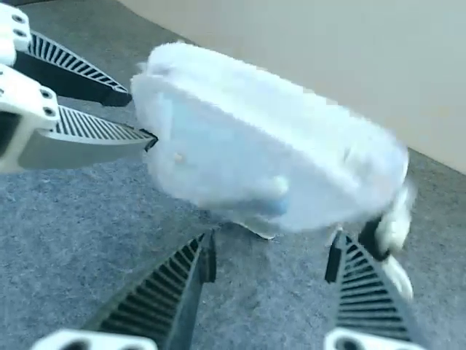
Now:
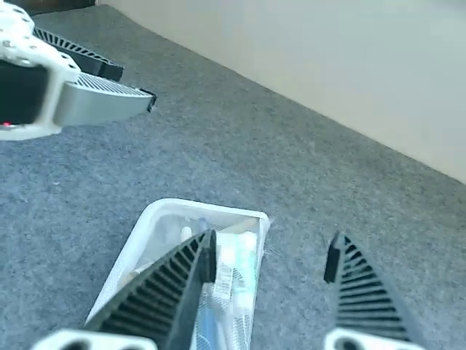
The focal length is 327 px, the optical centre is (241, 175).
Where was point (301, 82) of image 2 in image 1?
[306, 74]
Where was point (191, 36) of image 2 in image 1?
[191, 26]
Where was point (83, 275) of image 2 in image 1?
[74, 280]
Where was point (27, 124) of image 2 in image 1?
moved
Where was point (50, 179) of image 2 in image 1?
[40, 176]
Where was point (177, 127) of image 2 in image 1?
hidden
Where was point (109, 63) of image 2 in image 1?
moved
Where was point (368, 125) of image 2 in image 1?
[376, 119]
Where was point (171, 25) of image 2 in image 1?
[170, 14]
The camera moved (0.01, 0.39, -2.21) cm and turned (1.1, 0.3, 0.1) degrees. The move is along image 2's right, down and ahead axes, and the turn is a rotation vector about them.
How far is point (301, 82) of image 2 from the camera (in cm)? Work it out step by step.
Match in image 1: (306, 74)
Lens distortion: small
Without the rotation = (306, 74) rotated by (-1.1, -0.3, -0.1) degrees = (304, 81)
Parallax in x = 304 - 301 = 3 px, too small to triangulate
Estimated depth ≈ 56.6 cm
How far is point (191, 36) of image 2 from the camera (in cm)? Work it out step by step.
Match in image 1: (191, 26)
Lens distortion: small
Without the rotation = (191, 26) rotated by (-1.1, -0.3, -0.1) degrees = (189, 33)
Parallax in y = 33 - 36 = -3 px, too small to triangulate
Estimated depth ≈ 65.2 cm
